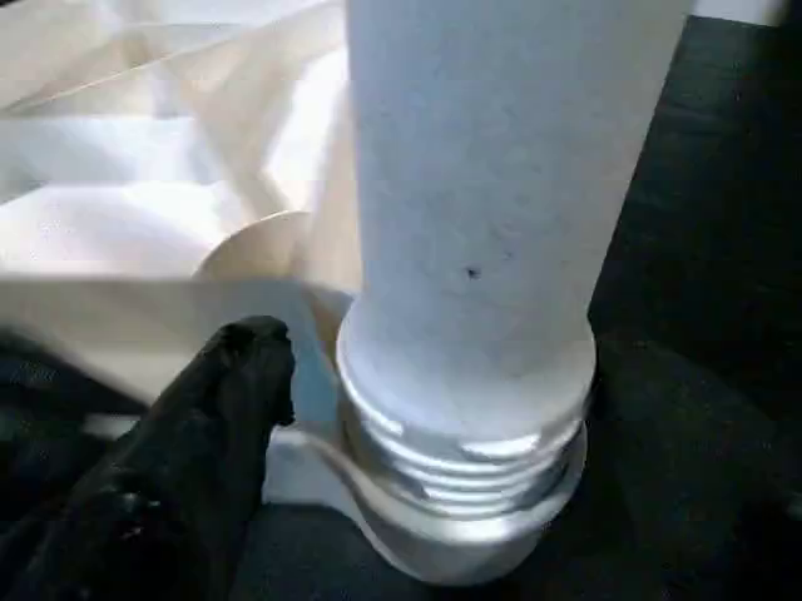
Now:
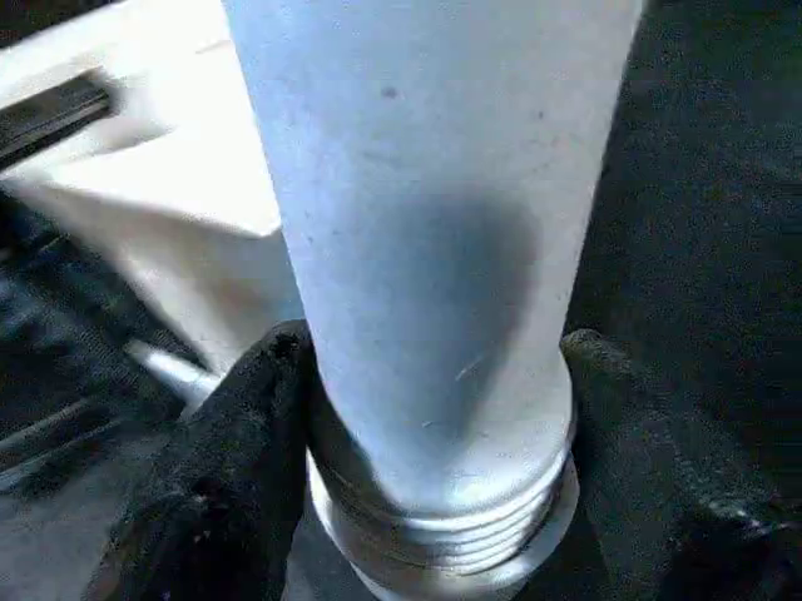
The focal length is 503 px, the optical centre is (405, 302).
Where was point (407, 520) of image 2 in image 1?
moved
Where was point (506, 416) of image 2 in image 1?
moved
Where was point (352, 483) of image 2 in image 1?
on the gripper
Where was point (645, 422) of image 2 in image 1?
on the gripper
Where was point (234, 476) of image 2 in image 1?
on the gripper
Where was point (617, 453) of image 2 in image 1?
on the gripper
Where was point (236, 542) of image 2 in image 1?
on the gripper
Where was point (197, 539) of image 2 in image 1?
on the gripper
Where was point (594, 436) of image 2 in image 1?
on the gripper
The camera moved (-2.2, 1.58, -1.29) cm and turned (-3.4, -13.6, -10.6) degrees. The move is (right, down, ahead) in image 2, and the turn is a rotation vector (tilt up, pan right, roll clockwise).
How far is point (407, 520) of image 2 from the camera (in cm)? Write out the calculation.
Same point in image 1: it moved, so can't triangulate
Depth by eye: about 8.2 cm
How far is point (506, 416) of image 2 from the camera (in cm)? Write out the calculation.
Same point in image 1: it moved, so can't triangulate
Depth by eye: about 7.2 cm
